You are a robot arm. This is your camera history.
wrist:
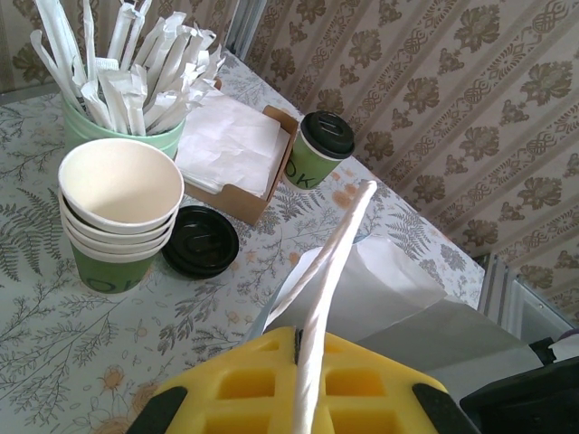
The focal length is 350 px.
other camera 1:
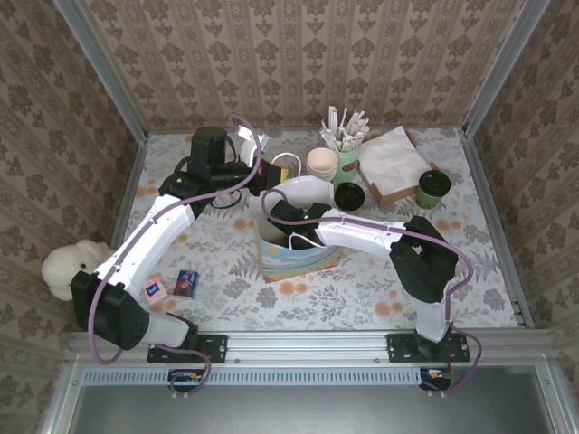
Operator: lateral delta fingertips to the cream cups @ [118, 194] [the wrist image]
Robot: 16.1 centimeters left.
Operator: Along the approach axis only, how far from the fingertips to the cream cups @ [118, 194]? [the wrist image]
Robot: 22.7 centimeters.
